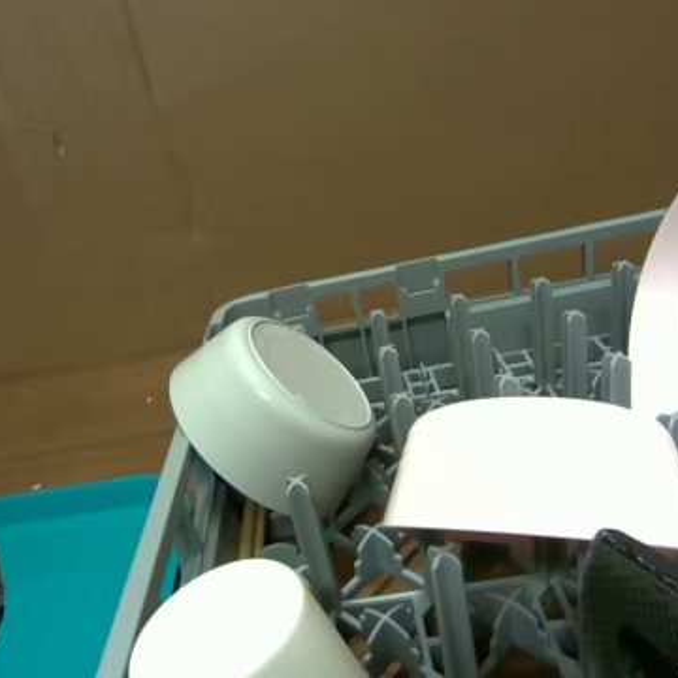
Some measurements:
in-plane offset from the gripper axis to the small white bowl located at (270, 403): left 1.0 centimeters, down 7.8 centimeters
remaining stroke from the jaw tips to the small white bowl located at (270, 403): 17.8 centimeters
